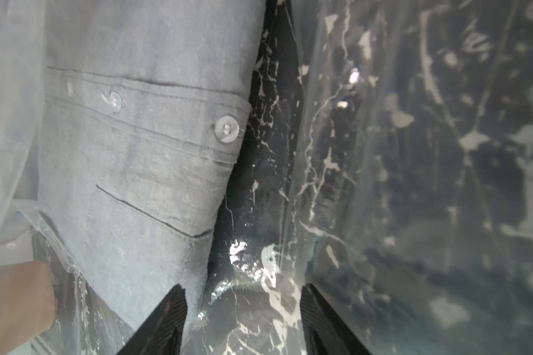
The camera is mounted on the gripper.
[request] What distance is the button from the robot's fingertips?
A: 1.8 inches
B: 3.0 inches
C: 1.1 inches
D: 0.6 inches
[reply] B
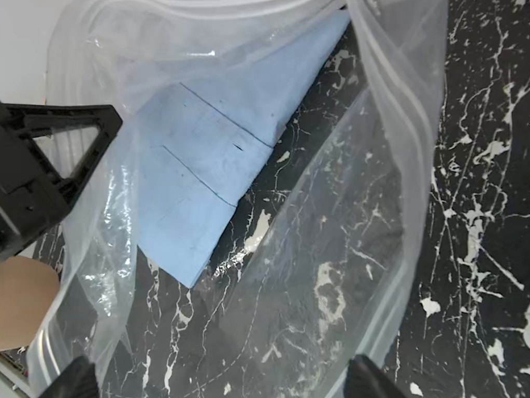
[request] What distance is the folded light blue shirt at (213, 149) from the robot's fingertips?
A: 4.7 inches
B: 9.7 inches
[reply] B
